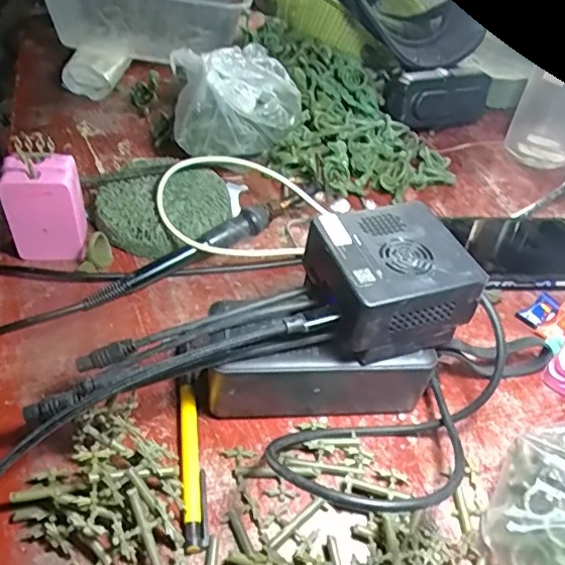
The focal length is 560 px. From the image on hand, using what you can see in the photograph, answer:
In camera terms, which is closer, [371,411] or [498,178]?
[371,411]

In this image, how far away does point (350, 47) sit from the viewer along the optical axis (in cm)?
65.1

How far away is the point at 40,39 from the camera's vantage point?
2.177 feet

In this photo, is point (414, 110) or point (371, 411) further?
point (414, 110)

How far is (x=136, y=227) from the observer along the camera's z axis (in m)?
0.436

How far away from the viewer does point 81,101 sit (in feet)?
2.044

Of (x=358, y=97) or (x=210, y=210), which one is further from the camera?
(x=358, y=97)

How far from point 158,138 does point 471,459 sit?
0.413 meters

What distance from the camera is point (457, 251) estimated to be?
0.313 m

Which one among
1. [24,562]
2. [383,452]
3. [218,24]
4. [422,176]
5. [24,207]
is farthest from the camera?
[218,24]

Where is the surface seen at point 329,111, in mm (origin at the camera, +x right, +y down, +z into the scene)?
(46, -168, 554)

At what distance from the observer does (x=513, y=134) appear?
603 millimetres

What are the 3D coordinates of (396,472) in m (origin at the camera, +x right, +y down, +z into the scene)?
(0.065, 0.108, 0.321)

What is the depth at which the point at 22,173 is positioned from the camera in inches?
15.18

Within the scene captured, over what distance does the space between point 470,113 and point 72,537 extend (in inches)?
21.23

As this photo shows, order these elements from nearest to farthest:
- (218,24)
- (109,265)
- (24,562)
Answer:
1. (24,562)
2. (109,265)
3. (218,24)

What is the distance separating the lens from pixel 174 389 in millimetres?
349

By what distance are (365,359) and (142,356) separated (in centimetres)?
12.5

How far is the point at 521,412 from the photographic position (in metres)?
0.365

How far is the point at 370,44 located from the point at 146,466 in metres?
0.523

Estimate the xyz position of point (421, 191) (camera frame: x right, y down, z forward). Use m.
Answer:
(0.131, -0.086, 0.534)

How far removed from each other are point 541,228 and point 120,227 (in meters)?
0.468

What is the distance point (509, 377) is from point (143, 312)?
257mm
